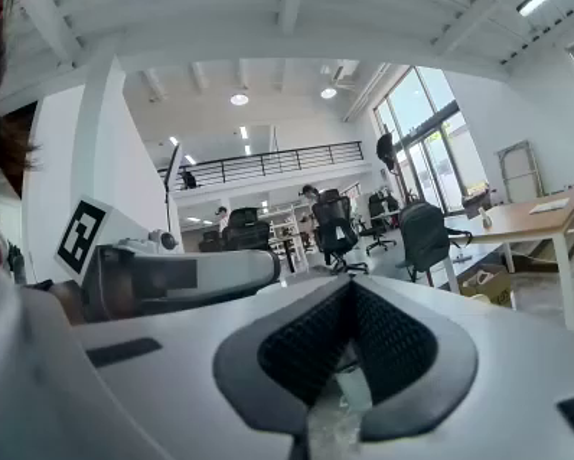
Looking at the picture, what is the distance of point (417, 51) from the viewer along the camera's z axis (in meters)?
1.617

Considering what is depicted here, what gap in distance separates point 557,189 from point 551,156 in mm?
583

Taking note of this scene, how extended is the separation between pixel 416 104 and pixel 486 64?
9.710ft

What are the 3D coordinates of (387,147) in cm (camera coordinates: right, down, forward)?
(72.5, -59.4, 140.5)

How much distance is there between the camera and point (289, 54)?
159.0 cm

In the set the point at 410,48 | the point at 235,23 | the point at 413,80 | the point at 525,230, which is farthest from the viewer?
the point at 413,80

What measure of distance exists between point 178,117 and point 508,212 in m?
7.550

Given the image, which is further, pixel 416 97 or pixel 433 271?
pixel 416 97

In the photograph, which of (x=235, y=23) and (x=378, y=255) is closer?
(x=235, y=23)

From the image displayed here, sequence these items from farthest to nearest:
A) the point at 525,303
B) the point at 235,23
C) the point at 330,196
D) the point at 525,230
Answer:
1. the point at 330,196
2. the point at 235,23
3. the point at 525,303
4. the point at 525,230

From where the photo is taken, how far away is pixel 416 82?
4240 millimetres

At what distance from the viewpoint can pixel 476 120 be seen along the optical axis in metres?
2.849

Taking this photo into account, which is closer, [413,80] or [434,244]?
[434,244]

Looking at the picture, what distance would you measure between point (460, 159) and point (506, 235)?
4.345 m

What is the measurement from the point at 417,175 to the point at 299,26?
18.106ft

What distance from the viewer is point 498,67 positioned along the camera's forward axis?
1791 mm

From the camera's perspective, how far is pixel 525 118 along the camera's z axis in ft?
6.182

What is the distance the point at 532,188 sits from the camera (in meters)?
2.179

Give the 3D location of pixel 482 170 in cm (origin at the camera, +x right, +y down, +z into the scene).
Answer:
(415.3, -108.2, 334.7)

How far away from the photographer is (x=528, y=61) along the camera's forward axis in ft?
4.438

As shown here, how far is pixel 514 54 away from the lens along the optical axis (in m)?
1.479

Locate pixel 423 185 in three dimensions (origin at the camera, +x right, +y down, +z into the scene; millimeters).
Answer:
(3904, -1170, 5394)

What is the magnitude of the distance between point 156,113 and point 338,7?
625.6 cm
